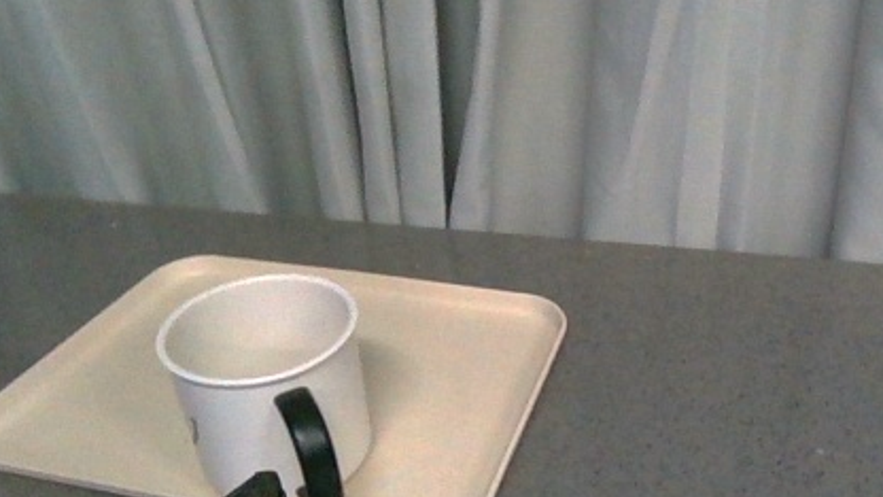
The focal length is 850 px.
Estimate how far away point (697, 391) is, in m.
0.505
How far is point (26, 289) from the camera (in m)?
0.614
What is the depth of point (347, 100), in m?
0.643
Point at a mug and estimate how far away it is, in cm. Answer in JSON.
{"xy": [257, 353], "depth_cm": 46.2}
